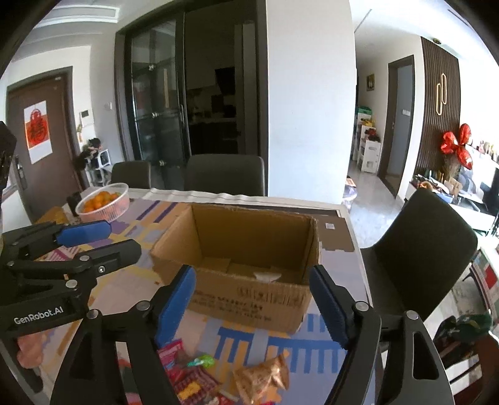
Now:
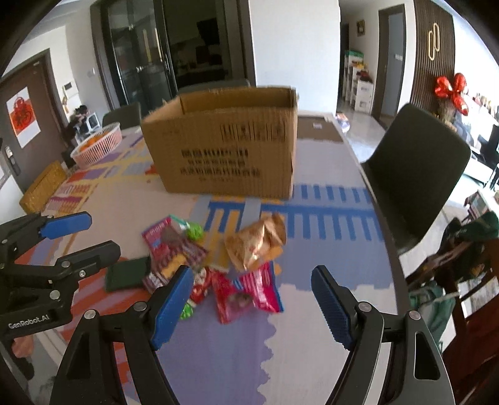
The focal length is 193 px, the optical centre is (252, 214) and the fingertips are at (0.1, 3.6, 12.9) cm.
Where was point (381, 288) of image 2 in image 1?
out of view
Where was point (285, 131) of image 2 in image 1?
[302, 302]
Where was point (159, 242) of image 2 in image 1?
[172, 364]
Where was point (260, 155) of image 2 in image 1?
[274, 311]
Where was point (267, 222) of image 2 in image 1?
[273, 369]
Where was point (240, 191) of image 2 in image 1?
[250, 323]
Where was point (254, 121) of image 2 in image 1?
[272, 293]
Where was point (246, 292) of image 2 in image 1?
out of view
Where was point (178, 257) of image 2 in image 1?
[193, 384]
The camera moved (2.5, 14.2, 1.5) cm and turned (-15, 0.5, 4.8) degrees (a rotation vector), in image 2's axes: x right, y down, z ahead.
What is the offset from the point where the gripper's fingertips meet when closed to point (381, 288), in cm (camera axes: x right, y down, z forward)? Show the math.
Same point in image 1: out of view, so can't triangulate
Depth ≈ 19.2 cm
Right of the camera ≈ 16.5 cm
Down from the camera ≈ 9.4 cm
Offset = (right, down, depth) - fingertips = (16.5, 9.4, 19.2) - (0.1, 3.6, 12.9) = (16.4, 5.8, 6.3) cm
Would the fingertips close on that exact spot? no
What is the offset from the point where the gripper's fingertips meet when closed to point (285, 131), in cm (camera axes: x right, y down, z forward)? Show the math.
Same point in image 1: (302, 302)
Lens distortion: too large to triangulate
Depth ≈ 21.5 cm
Right of the camera ≈ 4.0 cm
Down from the camera ≈ -10.0 cm
Offset = (right, down, depth) - fingertips = (4.0, -10.0, 21.5) - (0.1, 3.6, 12.9) = (3.9, -13.6, 8.6) cm
Would the fingertips close on that exact spot? no
